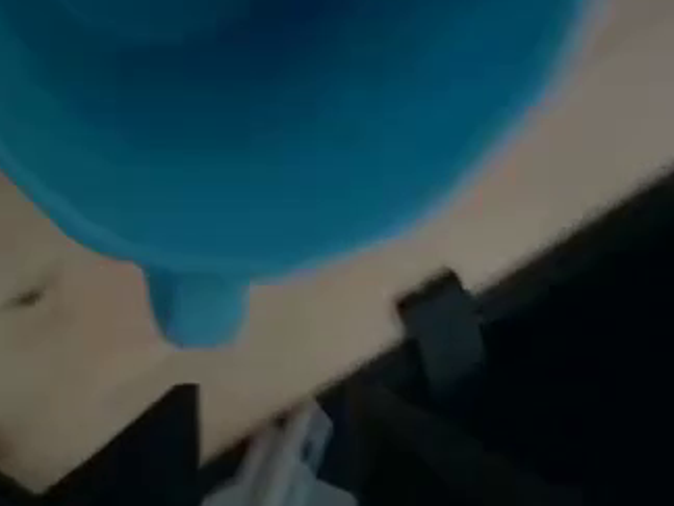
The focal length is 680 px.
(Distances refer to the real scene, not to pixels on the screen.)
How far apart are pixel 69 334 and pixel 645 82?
228 mm

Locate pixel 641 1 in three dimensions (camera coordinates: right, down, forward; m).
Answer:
(0.100, -0.084, 0.252)

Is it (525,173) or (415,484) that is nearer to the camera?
(415,484)

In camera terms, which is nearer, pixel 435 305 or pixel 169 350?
pixel 169 350

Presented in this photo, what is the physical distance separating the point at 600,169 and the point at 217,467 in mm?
191

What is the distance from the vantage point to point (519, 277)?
29.8 cm

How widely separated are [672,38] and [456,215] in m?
0.098

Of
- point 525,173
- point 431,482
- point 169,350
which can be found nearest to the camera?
point 431,482

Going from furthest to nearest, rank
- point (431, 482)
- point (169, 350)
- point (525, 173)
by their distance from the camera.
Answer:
point (525, 173) → point (169, 350) → point (431, 482)

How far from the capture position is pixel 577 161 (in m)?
0.279

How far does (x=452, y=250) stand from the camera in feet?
0.893

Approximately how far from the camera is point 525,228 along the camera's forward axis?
0.936ft

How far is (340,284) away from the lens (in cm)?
25.5

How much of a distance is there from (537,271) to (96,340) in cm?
18.5

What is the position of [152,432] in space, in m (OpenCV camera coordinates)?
(-0.022, 0.022, 0.079)

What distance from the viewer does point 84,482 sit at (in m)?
0.065

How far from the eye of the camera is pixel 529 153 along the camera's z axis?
0.266 m

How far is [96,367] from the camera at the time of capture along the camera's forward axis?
22.3 cm

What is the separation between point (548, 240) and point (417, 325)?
6.5cm

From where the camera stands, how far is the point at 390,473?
8.5cm

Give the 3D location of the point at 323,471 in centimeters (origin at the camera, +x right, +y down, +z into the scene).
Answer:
(-0.6, 8.6, 26.1)

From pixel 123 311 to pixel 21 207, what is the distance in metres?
0.052

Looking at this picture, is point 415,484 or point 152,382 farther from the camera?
point 152,382
